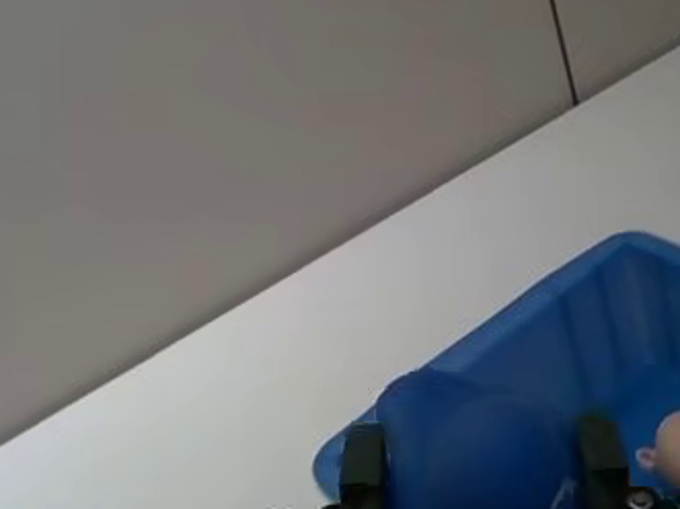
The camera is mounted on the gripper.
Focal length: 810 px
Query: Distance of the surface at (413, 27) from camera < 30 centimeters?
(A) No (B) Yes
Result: (A)
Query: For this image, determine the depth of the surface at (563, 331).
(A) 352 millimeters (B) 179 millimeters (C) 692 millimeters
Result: (A)
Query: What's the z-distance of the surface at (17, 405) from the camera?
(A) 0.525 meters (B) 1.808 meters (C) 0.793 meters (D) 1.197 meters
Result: (A)
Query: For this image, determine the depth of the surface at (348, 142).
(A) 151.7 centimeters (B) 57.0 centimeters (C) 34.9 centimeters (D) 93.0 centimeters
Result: (B)
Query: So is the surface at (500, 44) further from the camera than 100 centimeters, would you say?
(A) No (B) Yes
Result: (A)
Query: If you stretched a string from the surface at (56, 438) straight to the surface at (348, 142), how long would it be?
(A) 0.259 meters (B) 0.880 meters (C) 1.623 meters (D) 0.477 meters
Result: (A)
